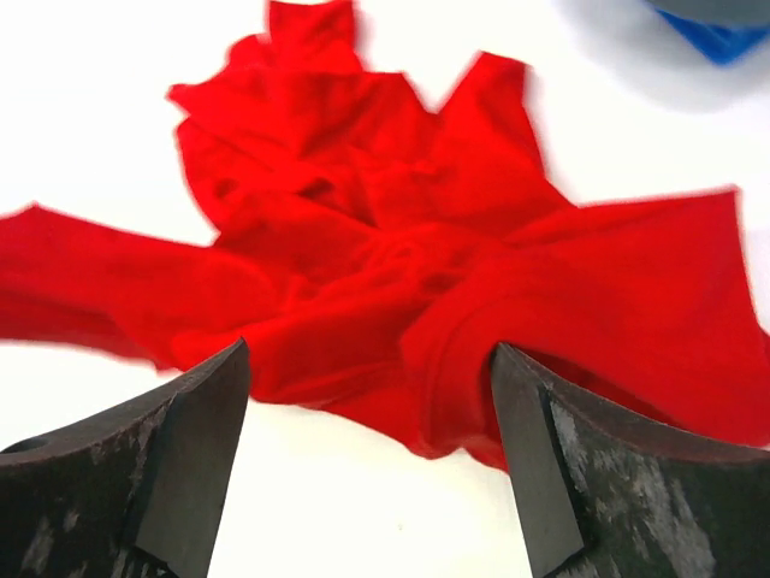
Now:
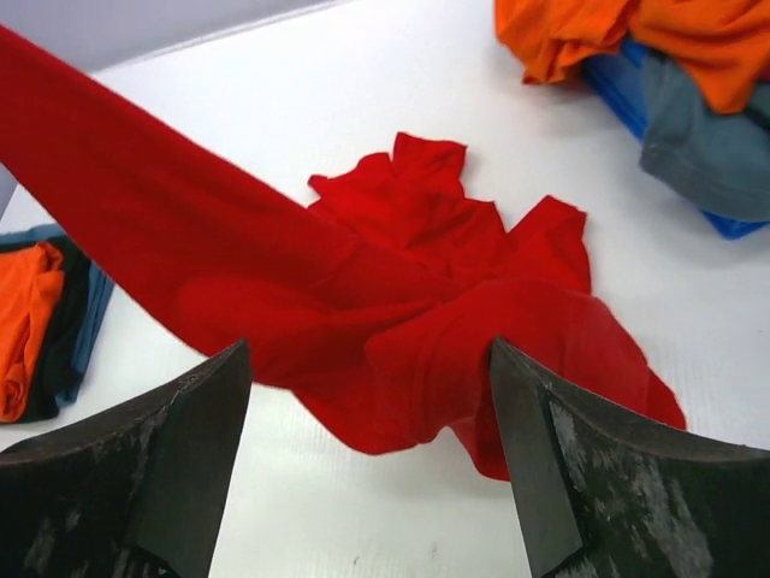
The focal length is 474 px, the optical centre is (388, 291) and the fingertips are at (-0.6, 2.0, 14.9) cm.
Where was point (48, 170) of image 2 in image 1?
out of view
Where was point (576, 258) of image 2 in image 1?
[520, 126]
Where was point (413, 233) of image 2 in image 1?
[306, 134]
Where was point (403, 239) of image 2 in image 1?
[295, 144]
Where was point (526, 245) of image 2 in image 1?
[454, 122]
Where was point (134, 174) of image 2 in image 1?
out of view
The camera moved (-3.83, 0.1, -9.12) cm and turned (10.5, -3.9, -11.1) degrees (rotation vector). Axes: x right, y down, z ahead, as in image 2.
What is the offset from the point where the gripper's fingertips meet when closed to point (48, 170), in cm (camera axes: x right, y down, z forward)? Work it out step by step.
Same point in image 1: out of view, so can't triangulate
Depth ≈ 17.1 cm
Right of the camera = (x − centre x) × depth / focal length = (48 − 388) × 17.1 / 474 = -12.3 cm
Down from the camera = (y − centre y) × depth / focal length = (170 − 291) × 17.1 / 474 = -4.4 cm
Offset = (right, down, depth) − fingertips = (-12.3, -4.4, 17.1) − (-0.6, 2.0, 14.9) = (-11.7, -6.4, 2.2) cm
Between the fingers? no
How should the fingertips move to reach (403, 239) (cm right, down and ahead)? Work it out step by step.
Same point in image 1: (295, 144)
Lens distortion: small
With the camera's turn undone = (295, 144) rotated by (-10.5, 3.9, 11.1) degrees = (351, 224)
Disparity in x = 351 − 403 = -52 px
Pixels from centre = 351 − 388 = -37 px
Depth = (focal length × move right − pixels from centre × move ahead) / disparity = (474 × (-3.83) − (-37) × (-9.12)) / (-52) = (-1815.42 − 337.44) / (-52) = -2152.86 / (-52) = 41.4 cm
Right of the camera = (x − centre x) × depth / focal length = (403 − 388) × 41.4 / 474 = 1.3 cm
Down from the camera = (y − centre y) × depth / focal length = (239 − 291) × 41.4 / 474 = -4.5 cm
Offset = (right, down, depth) − fingertips = (1.3, -4.5, 41.4) − (-0.6, 2.0, 14.9) = (1.9, -6.5, 26.5) cm
Between the fingers? no
